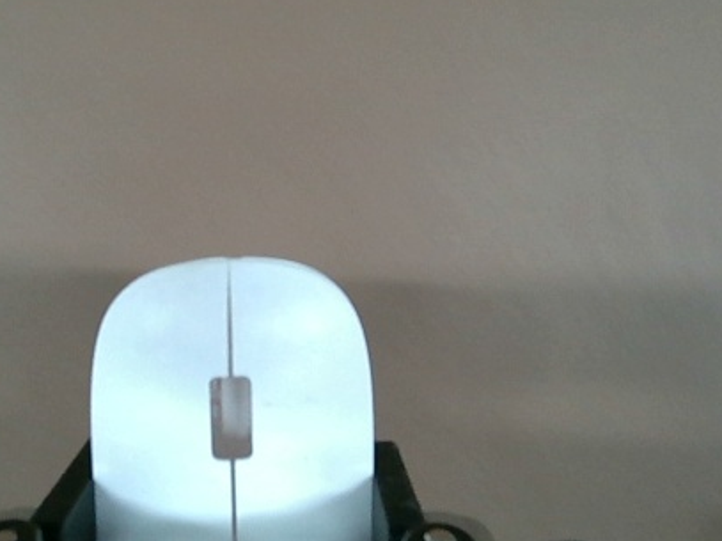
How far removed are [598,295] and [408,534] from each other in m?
0.132

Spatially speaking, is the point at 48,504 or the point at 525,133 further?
the point at 525,133

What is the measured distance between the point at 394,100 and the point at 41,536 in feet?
0.515

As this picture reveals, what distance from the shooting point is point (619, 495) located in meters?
0.231

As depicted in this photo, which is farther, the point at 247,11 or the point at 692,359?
the point at 692,359

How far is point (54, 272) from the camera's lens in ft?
0.665

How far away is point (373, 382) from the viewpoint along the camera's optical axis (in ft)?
0.716

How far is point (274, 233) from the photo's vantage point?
0.212 meters

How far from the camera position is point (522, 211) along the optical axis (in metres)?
0.224

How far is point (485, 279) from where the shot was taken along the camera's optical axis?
223 millimetres

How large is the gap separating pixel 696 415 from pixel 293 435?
0.157 m

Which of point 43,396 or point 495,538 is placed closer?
point 43,396

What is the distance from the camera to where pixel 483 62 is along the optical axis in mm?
220

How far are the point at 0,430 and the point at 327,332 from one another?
0.129 meters

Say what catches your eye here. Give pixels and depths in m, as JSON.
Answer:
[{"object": "mouse", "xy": [235, 428], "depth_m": 0.130}]

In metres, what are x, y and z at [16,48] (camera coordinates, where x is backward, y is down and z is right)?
(-0.198, -0.068, -0.106)

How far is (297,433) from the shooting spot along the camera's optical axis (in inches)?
5.20

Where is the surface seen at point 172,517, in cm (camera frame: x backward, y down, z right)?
(-12.9, 4.7, -3.6)
